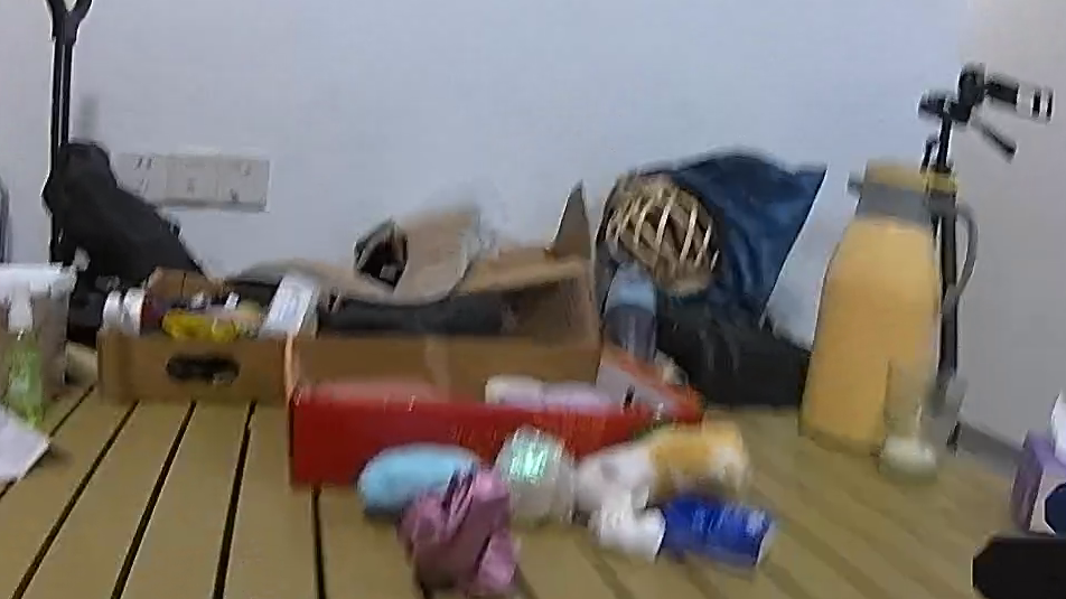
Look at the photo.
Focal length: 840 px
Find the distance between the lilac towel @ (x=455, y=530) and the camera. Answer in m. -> 0.450 m
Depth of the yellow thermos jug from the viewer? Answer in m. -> 0.820 m
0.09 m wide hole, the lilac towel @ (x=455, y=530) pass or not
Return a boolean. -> true
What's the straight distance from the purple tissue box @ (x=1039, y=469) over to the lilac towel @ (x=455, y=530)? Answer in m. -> 0.512 m
